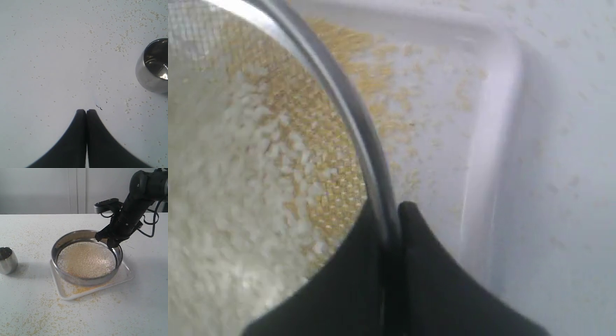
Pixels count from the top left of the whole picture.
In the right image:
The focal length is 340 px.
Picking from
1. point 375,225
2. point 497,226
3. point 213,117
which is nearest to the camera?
point 375,225

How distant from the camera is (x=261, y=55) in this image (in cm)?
11.8

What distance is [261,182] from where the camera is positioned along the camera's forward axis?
12.6 centimetres

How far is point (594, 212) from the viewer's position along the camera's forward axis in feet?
0.676

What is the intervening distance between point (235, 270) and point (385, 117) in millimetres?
116

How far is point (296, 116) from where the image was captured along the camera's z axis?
0.405 feet

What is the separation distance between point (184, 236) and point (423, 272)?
9.5 cm

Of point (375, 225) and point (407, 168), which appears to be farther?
point (407, 168)

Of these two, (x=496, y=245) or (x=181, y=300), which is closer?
(x=181, y=300)

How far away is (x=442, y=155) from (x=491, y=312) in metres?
0.144

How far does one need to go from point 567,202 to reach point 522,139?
0.046 m

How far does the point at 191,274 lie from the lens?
0.428 ft

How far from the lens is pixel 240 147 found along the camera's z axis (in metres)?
0.124

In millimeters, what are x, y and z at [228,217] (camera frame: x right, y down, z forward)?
(-59, 23, 127)

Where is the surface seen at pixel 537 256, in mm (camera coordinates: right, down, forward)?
(89, 62, 210)

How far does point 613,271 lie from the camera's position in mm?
207

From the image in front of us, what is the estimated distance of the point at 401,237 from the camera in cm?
9.4
